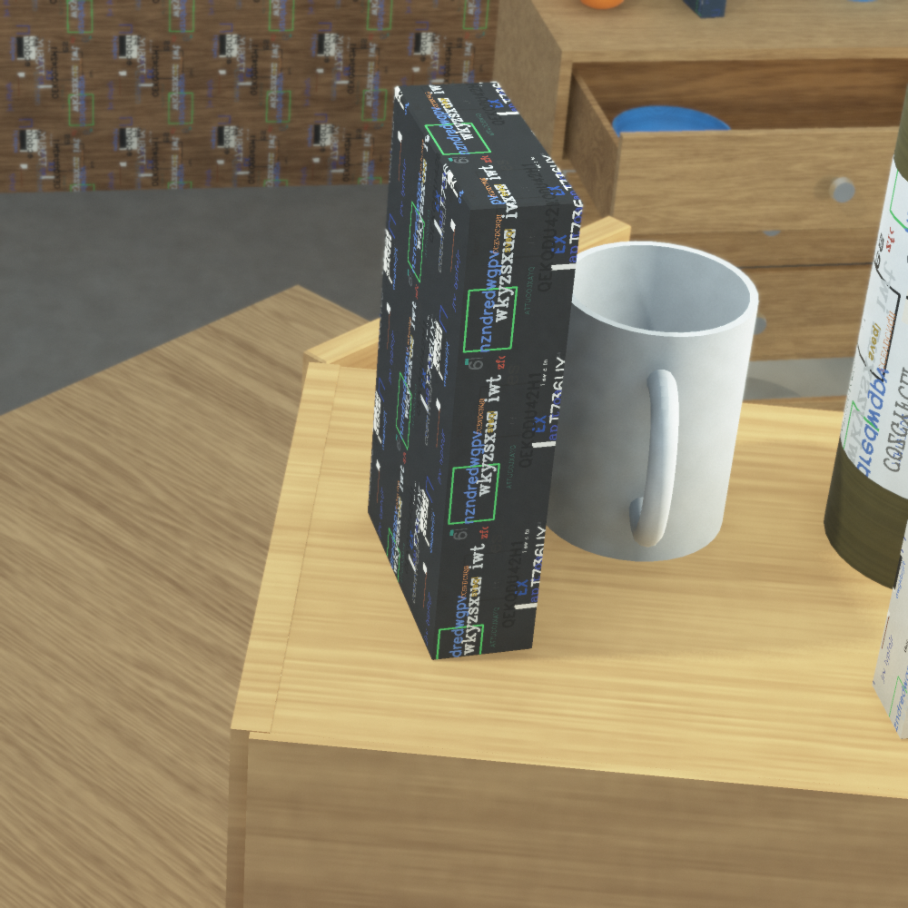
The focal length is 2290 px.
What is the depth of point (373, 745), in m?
0.756
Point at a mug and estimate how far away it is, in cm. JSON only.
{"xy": [649, 399], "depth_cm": 82.0}
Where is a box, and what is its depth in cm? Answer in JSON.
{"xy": [469, 363], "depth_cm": 73.4}
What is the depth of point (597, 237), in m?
1.081
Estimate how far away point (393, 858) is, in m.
0.779
